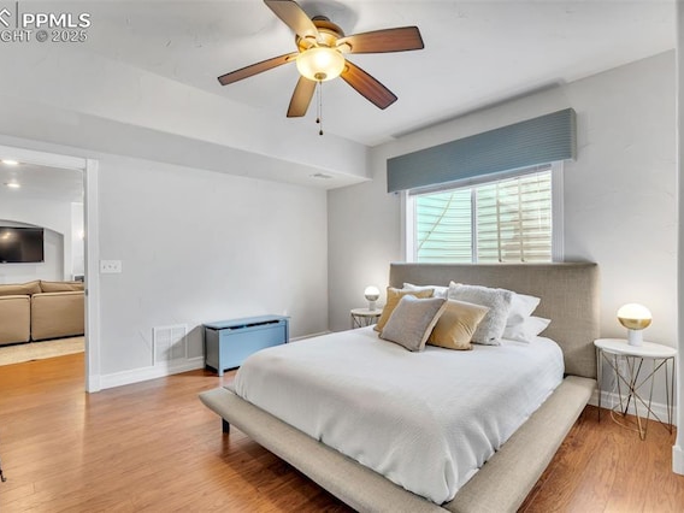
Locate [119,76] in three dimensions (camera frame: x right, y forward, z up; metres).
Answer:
(-1.65, 2.55, 1.33)

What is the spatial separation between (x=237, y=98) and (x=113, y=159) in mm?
1345

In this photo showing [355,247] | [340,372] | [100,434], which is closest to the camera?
[340,372]

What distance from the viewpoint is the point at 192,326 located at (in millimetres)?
3833

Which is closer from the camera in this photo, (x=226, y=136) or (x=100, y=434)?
(x=100, y=434)

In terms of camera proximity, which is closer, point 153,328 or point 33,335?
point 153,328

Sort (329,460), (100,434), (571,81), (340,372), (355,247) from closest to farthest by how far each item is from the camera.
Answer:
(329,460) → (340,372) → (100,434) → (571,81) → (355,247)

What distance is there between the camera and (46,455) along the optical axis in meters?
2.09

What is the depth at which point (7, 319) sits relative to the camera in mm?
4601

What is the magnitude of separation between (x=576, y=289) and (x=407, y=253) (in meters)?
1.74

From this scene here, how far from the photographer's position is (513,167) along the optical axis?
10.9 ft

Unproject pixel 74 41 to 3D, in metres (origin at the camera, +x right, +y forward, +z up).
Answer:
(-1.79, 2.28, 1.43)

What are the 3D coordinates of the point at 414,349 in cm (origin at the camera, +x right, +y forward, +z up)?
(49, 245, -64)

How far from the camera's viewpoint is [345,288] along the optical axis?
16.3ft

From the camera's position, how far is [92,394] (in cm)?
307

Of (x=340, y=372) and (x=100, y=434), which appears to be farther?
(x=100, y=434)

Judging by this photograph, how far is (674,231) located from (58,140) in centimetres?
477

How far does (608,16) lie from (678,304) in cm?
176

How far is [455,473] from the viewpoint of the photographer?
4.66 feet

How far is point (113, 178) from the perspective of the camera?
329cm

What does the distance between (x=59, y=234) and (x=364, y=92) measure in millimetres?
8148

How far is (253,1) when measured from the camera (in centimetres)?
200

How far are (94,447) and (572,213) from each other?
3.94 m
